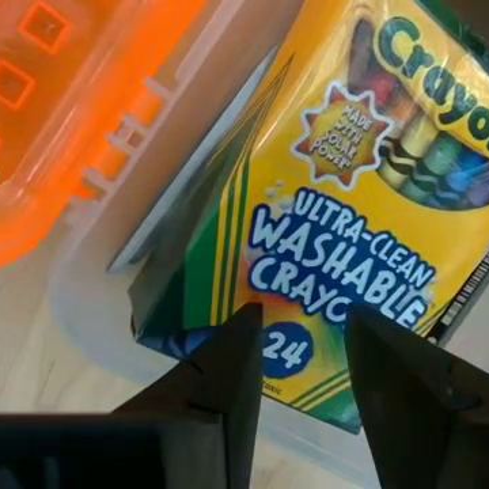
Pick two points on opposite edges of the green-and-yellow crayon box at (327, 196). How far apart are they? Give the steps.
True span: about 7.4 cm
Edges: (227, 132), (466, 285)
Apparent span = sqrt((466 - 227)^2 + (285 - 132)^2) = 284 px
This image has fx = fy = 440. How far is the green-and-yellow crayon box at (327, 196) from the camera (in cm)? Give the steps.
Distance = focal length * true span / apparent span = 440 * 7.4 / 284 = 11.5 cm
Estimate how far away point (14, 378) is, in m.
0.13
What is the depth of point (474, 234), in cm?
11.3
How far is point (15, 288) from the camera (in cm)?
12.4
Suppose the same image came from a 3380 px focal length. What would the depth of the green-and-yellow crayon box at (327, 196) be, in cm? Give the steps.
Distance = focal length * true span / apparent span = 3380 * 7.4 / 284 = 88.1 cm
